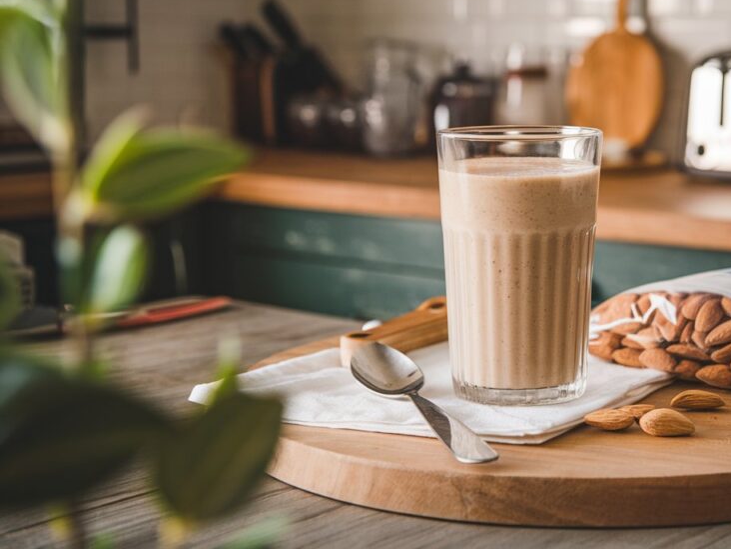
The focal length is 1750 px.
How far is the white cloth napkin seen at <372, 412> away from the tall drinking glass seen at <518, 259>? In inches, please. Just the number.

4.3

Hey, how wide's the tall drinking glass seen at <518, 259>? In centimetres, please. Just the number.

7.7

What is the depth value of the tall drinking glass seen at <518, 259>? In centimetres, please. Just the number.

91.2

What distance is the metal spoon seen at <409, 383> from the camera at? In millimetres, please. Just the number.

926

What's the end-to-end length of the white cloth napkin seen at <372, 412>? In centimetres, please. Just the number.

24.7

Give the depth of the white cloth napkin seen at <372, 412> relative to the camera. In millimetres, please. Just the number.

889

